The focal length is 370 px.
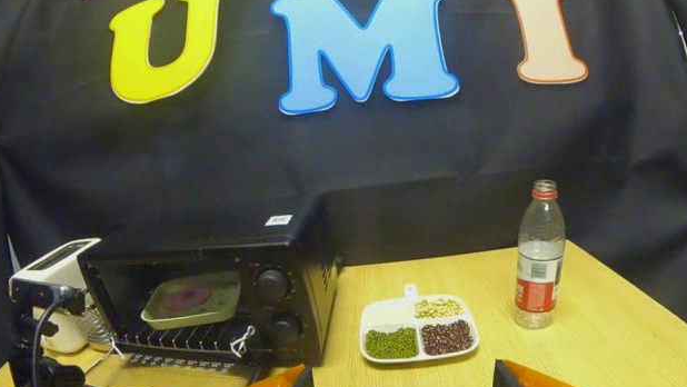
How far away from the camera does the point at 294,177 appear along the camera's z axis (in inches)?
27.59

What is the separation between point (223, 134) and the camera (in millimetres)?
693

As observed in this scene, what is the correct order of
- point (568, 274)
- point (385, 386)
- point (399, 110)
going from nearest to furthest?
point (385, 386)
point (568, 274)
point (399, 110)

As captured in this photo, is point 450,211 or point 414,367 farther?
point 450,211

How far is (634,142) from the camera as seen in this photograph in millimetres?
597

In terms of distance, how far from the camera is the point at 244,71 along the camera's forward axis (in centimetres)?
66.9

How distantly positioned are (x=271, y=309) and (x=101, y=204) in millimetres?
651

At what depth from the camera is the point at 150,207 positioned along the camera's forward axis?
73.7 cm

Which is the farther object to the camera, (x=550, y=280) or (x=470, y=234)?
(x=470, y=234)

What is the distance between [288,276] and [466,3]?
0.67 metres

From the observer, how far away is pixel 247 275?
14.94 inches

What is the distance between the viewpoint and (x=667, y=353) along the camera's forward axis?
25.0 centimetres

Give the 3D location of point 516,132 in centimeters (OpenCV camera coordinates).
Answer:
(33.7, -14.4, 63.9)

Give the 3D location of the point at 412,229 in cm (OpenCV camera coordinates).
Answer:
(13.8, 8.2, 69.9)

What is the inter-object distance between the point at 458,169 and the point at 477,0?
0.42m

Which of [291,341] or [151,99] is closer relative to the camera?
[291,341]

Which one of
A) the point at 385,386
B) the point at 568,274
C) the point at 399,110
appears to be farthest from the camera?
the point at 399,110

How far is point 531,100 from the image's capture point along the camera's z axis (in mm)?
624

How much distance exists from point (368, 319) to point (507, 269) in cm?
29.3

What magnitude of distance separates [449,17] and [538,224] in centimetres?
51.2

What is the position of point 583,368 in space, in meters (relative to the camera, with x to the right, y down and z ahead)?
(0.265, 0.223, 0.288)

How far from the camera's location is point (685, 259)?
596mm

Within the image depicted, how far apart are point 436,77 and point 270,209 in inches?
16.29
